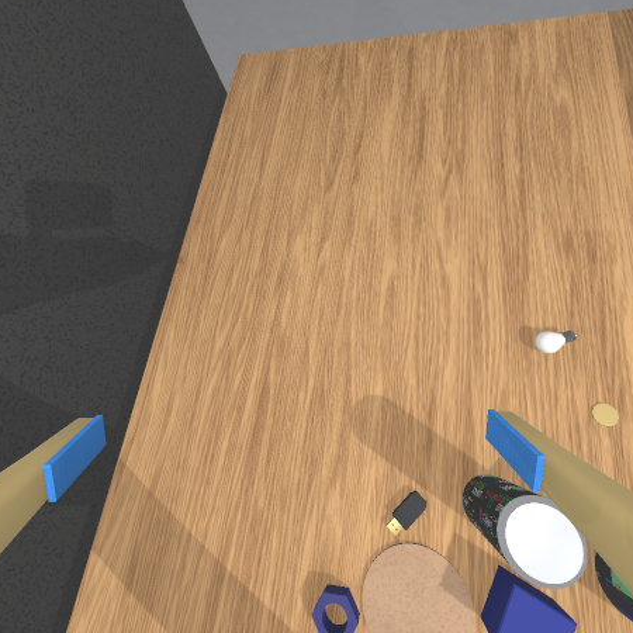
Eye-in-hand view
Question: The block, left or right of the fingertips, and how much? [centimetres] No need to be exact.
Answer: My estimate is 18 cm right.

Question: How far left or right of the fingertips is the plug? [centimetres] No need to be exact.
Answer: Estimate: 11 cm right.

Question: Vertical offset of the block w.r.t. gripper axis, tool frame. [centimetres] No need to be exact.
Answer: Approximately 25 cm down.

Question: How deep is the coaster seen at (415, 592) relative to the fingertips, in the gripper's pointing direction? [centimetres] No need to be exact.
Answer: Close to 18 cm.

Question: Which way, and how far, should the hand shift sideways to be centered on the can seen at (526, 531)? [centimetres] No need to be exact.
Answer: Roughly 15 cm right for the can seen at (526, 531).

